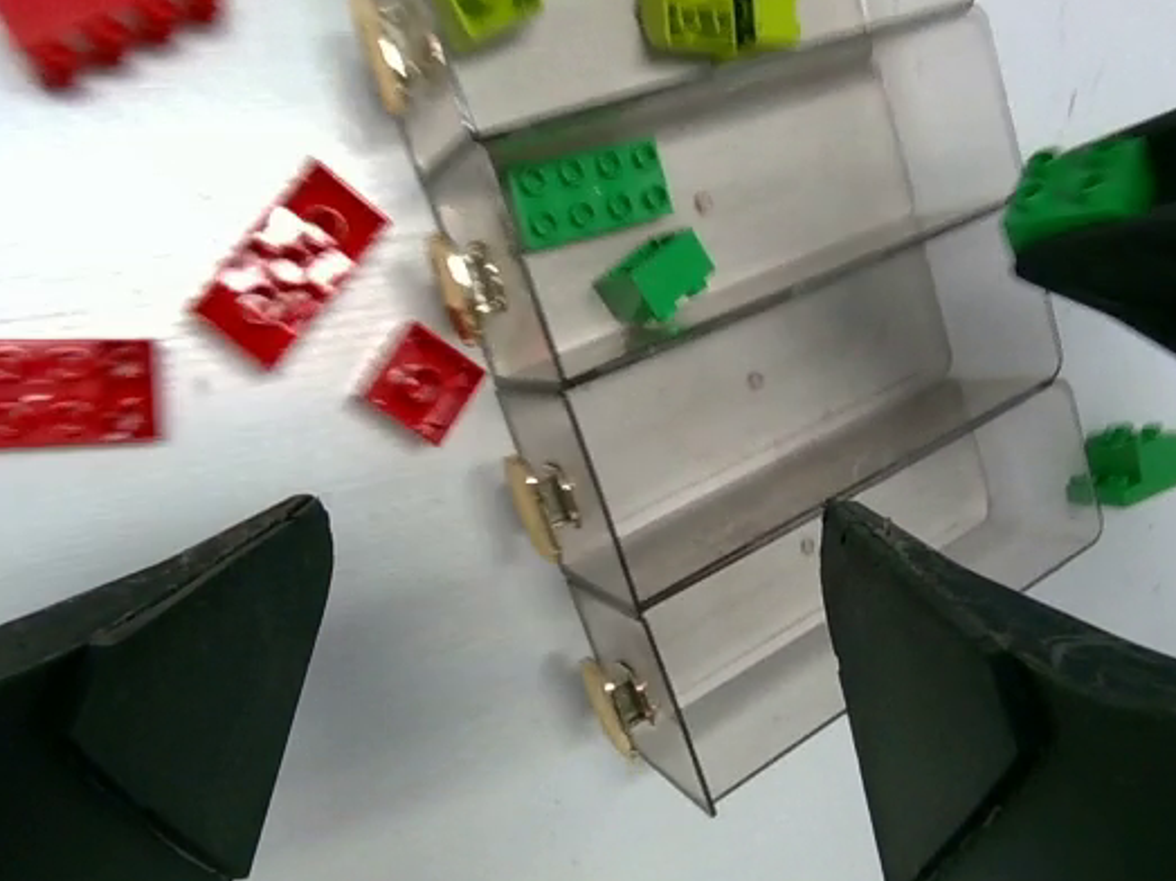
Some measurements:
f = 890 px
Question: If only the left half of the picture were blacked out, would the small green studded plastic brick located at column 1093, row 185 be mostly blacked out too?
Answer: no

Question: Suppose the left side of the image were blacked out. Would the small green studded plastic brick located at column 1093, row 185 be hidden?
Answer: no

